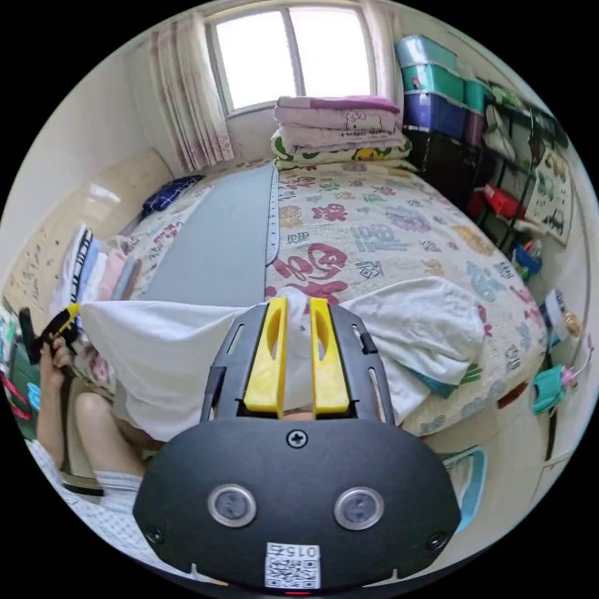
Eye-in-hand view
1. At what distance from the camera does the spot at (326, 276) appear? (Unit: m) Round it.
0.59 meters.
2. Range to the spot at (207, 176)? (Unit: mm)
1886 millimeters.
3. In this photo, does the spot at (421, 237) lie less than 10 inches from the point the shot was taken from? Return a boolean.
False
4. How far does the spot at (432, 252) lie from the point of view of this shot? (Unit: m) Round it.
0.60 meters.
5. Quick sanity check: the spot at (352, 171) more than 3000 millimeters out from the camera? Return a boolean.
False
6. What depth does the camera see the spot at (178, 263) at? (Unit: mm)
714 millimeters.
